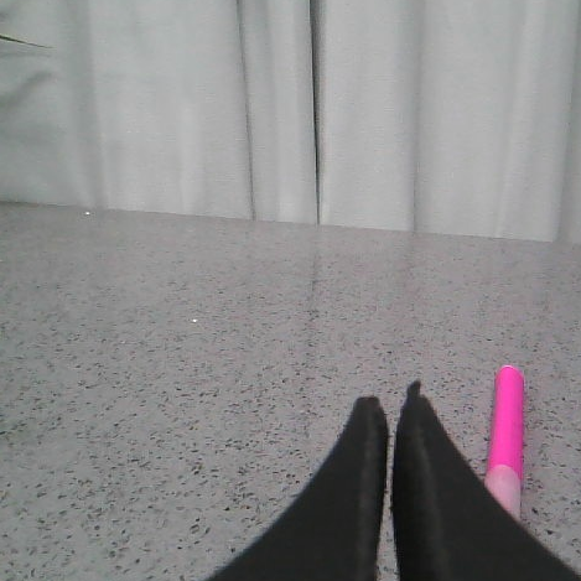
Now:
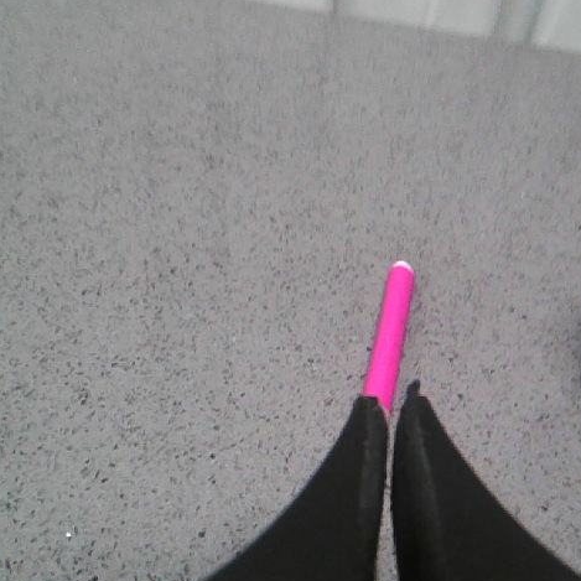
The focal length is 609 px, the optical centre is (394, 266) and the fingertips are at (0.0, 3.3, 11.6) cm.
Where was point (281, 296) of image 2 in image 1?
[389, 399]
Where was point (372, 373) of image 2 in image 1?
[493, 457]
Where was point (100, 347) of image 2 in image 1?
[216, 432]
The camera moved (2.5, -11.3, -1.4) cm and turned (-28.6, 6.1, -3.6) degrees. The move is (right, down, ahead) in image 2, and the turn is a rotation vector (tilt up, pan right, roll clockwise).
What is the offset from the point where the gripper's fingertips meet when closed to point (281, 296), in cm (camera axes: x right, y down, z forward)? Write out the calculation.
Same point in image 1: (389, 399)
Lens distortion: small
Without the rotation = (389, 399) rotated by (28.6, -6.1, 3.6) degrees = (323, 85)
Disparity in y = 85 - 296 = -211 px
Pixels from centre = 85 - 266 = -181 px
Depth = (focal length * move down - pixels from centre * move ahead) / disparity = (609 * (-11.3) - (-181) * (-1.4)) / (-211) = (-6881.7 - 253.4) / (-211) = -7135.1 / (-211) = 33.8 cm
Right of the camera = (x - centre x) * depth / focal length = (281 - 394) * 33.8 / 609 = -6.3 cm
Down from the camera = (y - centre y) * depth / focal length = (296 - 266) * 33.8 / 609 = 1.7 cm
Offset = (right, down, depth) - fingertips = (-6.3, 1.7, 33.8) - (0.0, 3.3, 11.6) = (-6.3, -1.6, 22.2) cm
If I closed now, would that point be between the fingertips? no
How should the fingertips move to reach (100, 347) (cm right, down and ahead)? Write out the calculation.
Same point in image 1: (216, 432)
Lens distortion: small
Without the rotation = (216, 432) rotated by (28.6, -6.1, 3.6) degrees = (142, 107)
Disparity in y = 107 - 347 = -240 px
Pixels from centre = 107 - 266 = -159 px
Depth = (focal length * move down - pixels from centre * move ahead) / disparity = (609 * (-11.3) - (-159) * (-1.4)) / (-240) = (-6881.7 - 222.6) / (-240) = -7104.3 / (-240) = 29.6 cm
Right of the camera ~ -14.1 cm
Down from the camera ~ 3.9 cm
Offset = (right, down, depth) - fingertips = (-14.1, 3.9, 29.6) - (0.0, 3.3, 11.6) = (-14.1, 0.6, 18.0) cm
If I closed now, would that point be between the fingertips? no
